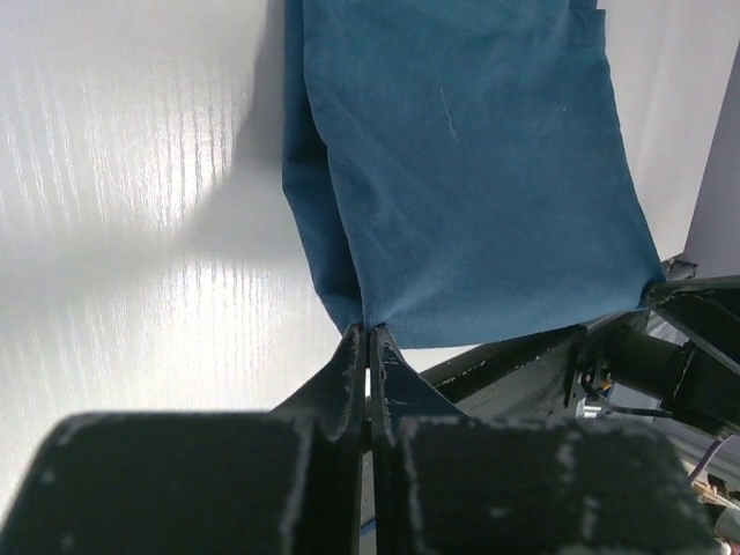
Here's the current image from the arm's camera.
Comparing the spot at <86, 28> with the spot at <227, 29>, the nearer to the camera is the spot at <86, 28>.
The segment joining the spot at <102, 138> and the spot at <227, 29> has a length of 58 mm.
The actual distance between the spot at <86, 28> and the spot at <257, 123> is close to 60 mm.
